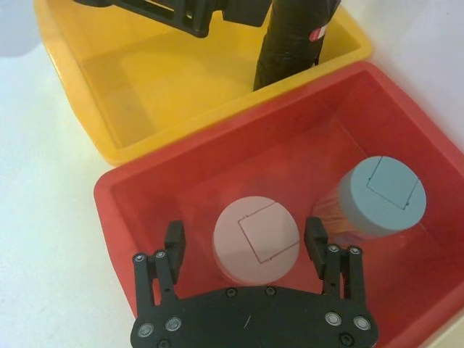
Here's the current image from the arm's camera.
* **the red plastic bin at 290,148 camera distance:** 27.4 centimetres
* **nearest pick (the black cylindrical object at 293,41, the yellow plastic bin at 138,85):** the black cylindrical object
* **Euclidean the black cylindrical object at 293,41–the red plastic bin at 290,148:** 9.7 centimetres
